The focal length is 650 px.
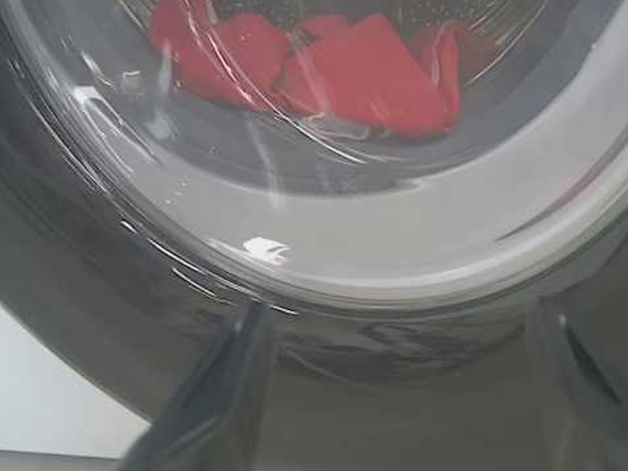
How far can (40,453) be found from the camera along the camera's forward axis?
59.8cm

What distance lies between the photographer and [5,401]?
0.54m

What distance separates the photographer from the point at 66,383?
0.52m

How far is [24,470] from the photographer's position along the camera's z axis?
1.923ft

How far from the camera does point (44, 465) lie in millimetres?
591

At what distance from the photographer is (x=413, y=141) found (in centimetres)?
39.4

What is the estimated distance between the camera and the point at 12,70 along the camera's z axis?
33.7cm

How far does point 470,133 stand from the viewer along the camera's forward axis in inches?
14.93

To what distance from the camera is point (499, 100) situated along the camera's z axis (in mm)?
373
